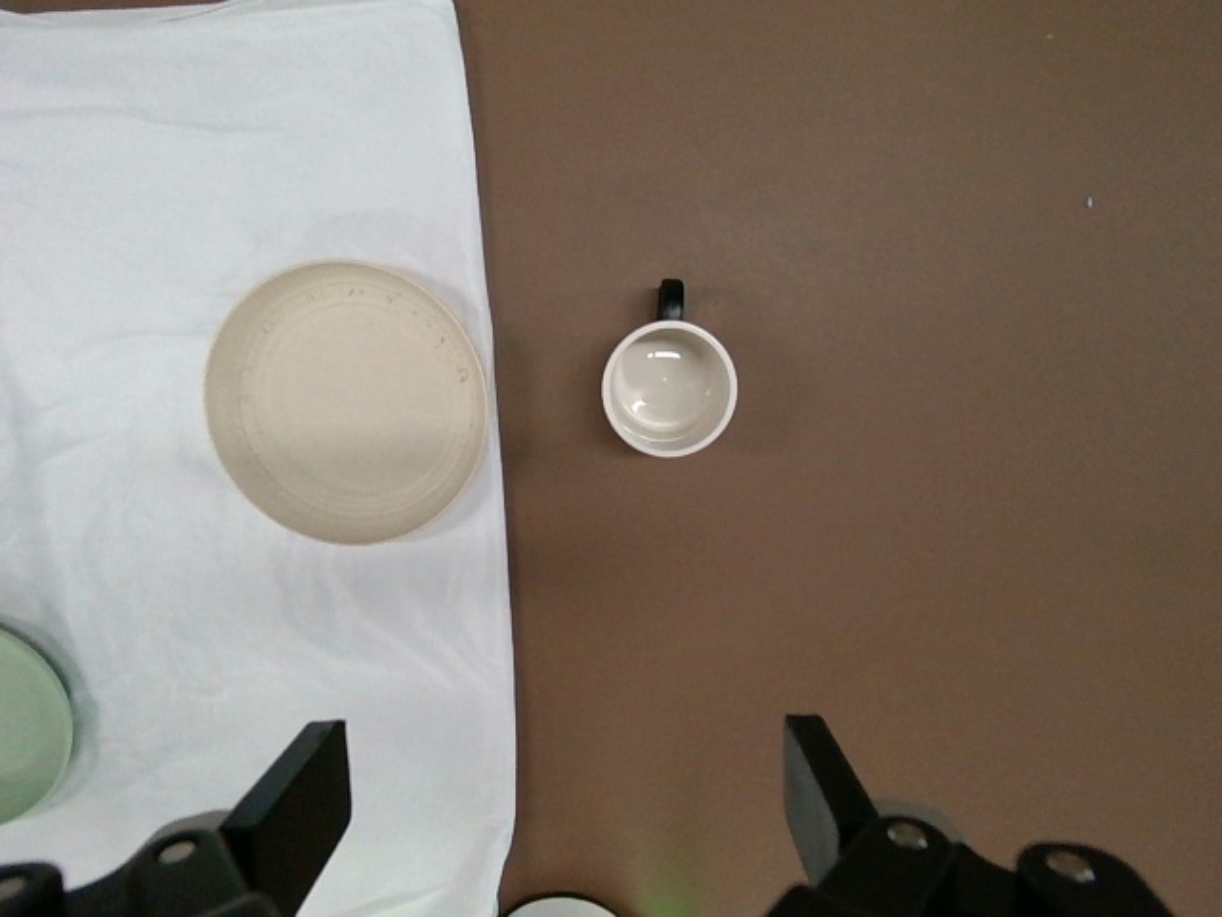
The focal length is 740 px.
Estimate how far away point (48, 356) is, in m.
0.61
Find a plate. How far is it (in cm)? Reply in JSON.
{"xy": [346, 390], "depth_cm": 60.3}
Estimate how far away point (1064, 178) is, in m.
0.57
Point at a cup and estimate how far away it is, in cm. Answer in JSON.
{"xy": [669, 377], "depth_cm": 60.2}
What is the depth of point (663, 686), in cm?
65.3
